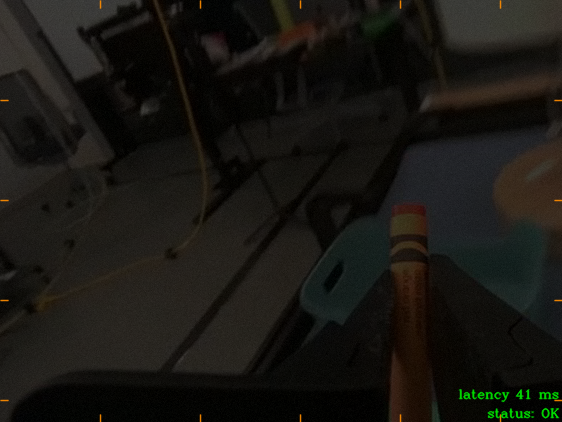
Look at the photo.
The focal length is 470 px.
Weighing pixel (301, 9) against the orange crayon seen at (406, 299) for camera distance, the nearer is the orange crayon seen at (406, 299).
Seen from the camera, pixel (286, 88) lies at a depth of 301 centimetres.
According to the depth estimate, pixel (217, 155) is 298 centimetres from the camera.
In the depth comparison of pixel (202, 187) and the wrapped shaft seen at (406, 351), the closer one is the wrapped shaft seen at (406, 351).
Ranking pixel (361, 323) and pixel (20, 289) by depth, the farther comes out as pixel (20, 289).
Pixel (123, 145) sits 464 centimetres from the camera.
